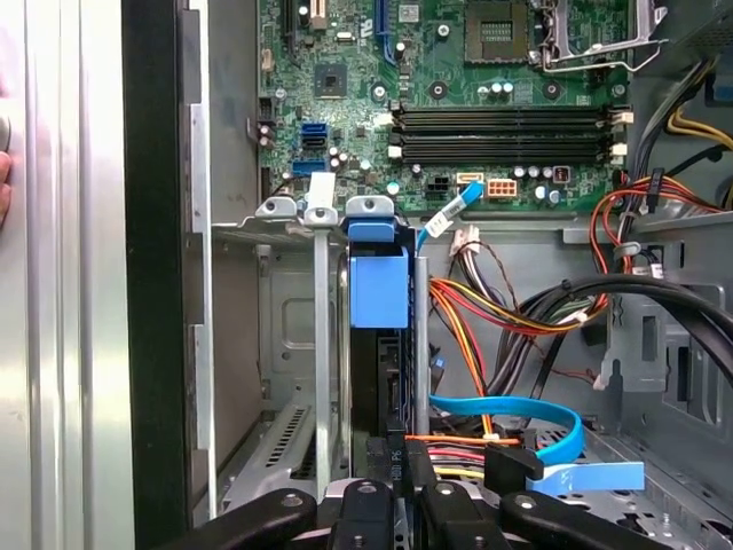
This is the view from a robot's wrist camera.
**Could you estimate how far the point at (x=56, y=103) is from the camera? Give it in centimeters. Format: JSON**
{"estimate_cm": 32.8}

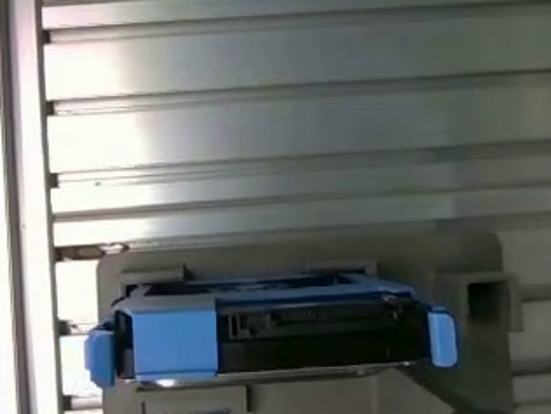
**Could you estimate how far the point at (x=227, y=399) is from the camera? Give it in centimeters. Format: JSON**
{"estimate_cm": 35.6}

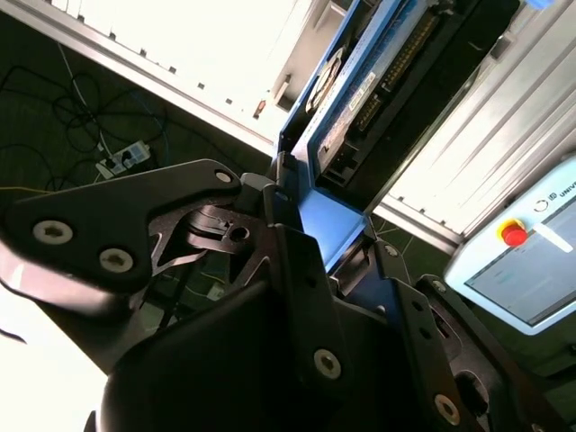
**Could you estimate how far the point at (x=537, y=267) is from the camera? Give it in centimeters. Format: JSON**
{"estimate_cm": 52.7}

